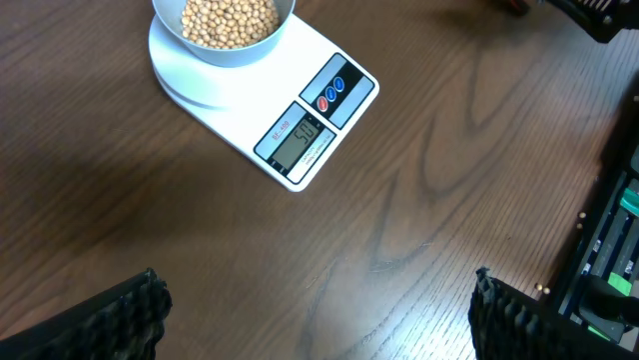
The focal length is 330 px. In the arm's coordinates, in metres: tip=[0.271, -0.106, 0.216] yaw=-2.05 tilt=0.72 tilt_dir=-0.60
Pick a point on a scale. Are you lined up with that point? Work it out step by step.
Scale: pixel (283, 105)
Where the gripper would land if lowered vertically: (294, 273)
Gap right in the image ≈ -0.018 m
Gap up in the image ≈ 0.162 m
Image right, in the arm's axes = (cos(yaw), sin(yaw)) = (cos(-2.05), sin(-2.05)) = (-0.461, -0.887)
Image up, in the arm's axes = (-sin(yaw), cos(yaw)) = (0.887, -0.461)
Move = gap right × image right + gap up × image up = -0.018 × (-0.461, -0.887) + 0.162 × (0.887, -0.461) = (0.152, -0.059) m
Goal = tip + move = (0.271, -0.106) + (0.152, -0.059) = (0.423, -0.165) m
Distance to move = √(0.152² + (-0.059)²) = 0.163 m
Lined up (within 0.02 m)? 0.163 ≥ 0.02, so no
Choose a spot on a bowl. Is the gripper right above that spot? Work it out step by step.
Bowl: pixel (234, 58)
Where the gripper would land if lowered vertically: (294, 273)
Gap right in the image ≈ -0.061 m
Gap up in the image ≈ 0.180 m
Image right, in the arm's axes = (cos(yaw), sin(yaw)) = (cos(-2.05), sin(-2.05)) = (-0.461, -0.887)
Image up, in the arm's axes = (-sin(yaw), cos(yaw)) = (0.887, -0.461)
Move = gap right × image right + gap up × image up = -0.061 × (-0.461, -0.887) + 0.180 × (0.887, -0.461) = (0.188, -0.029) m
Goal = tip + move = (0.271, -0.106) + (0.188, -0.029) = (0.459, -0.135) m
Distance to move = √(0.188² + (-0.029)²) = 0.190 m
Lined up (within 0.02 m)? 0.190 ≥ 0.02, so no
